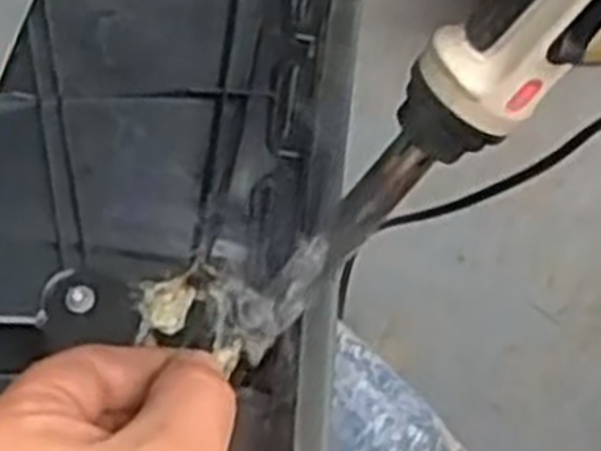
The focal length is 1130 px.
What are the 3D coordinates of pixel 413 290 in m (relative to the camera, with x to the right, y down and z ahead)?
(0.059, 0.033, 0.589)

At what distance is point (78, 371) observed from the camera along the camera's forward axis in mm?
304

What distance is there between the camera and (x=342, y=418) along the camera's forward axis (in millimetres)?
387

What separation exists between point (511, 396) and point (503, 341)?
2.9 cm

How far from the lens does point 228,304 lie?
1.098ft

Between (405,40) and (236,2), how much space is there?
270 mm

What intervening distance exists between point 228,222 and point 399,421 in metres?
0.092

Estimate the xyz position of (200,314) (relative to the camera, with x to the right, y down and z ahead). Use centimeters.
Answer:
(-2.9, 2.6, 33.4)

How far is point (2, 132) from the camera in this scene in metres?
0.358

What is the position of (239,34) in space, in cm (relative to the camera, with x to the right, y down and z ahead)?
(-2.1, -6.8, 39.8)

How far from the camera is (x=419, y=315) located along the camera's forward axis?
23.05 inches

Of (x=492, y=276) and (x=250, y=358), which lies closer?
(x=250, y=358)

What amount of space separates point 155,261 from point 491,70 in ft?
0.433

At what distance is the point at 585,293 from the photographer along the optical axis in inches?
23.62

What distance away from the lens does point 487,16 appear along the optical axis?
26.4 cm

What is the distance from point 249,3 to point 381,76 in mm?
256

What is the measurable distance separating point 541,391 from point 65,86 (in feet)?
1.030

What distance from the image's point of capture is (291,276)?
31.7 centimetres

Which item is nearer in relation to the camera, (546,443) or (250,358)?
(250,358)

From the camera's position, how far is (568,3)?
251 mm
